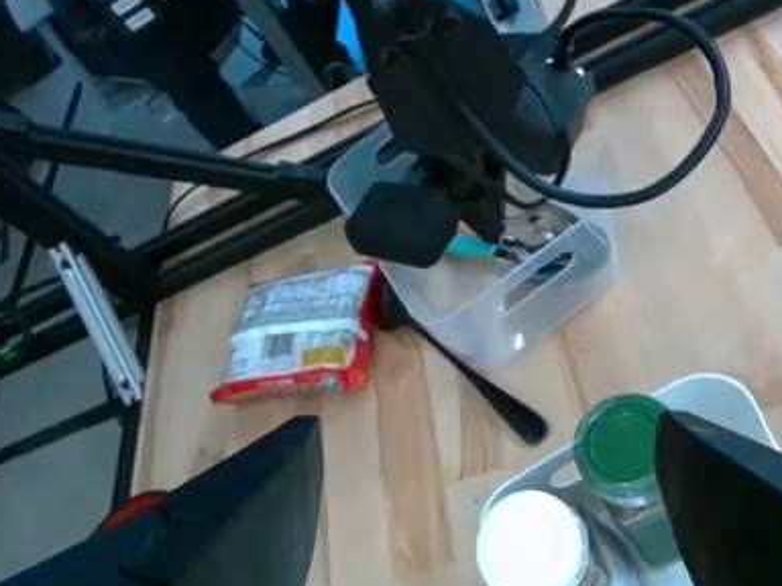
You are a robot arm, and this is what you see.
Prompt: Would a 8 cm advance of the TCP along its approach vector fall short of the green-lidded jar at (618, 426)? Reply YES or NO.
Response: YES.

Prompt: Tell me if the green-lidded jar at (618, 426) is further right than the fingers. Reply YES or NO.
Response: YES.

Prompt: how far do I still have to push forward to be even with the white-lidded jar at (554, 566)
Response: Close to 0.112 m.

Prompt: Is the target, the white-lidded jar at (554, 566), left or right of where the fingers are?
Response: Pretty sure it's right.

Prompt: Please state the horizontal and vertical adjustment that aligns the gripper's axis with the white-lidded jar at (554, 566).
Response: You'd move 0.033 m right and 0.117 m down.

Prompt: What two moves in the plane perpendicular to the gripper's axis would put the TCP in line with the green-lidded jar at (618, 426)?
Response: The gripper should go 0.062 m right and 0.074 m down.

